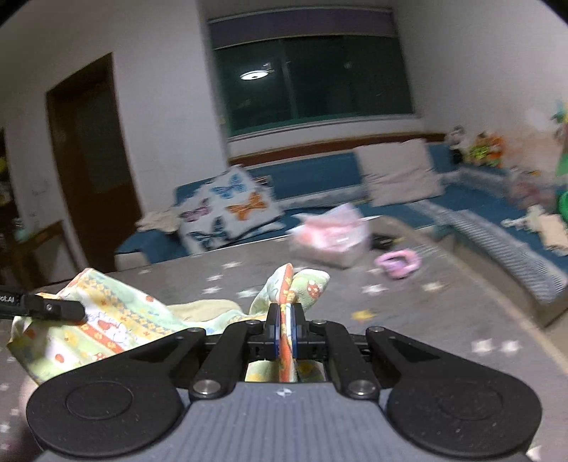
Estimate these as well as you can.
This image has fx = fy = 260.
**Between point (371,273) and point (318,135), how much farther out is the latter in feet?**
About 6.4ft.

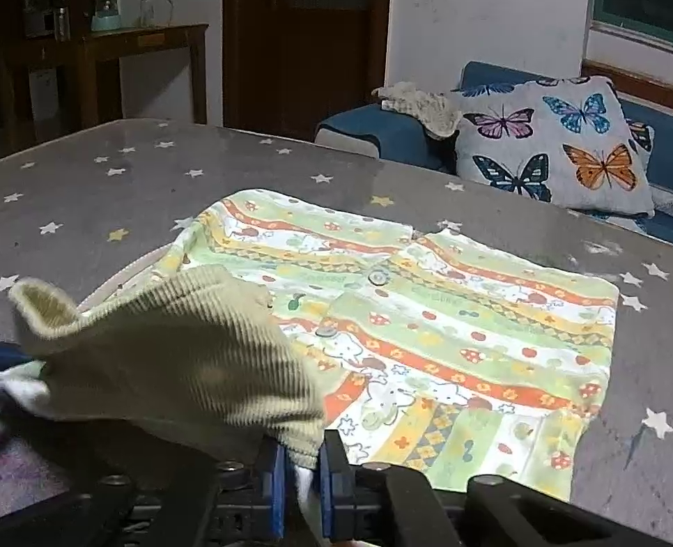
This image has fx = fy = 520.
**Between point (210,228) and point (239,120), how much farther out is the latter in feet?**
About 7.1ft.

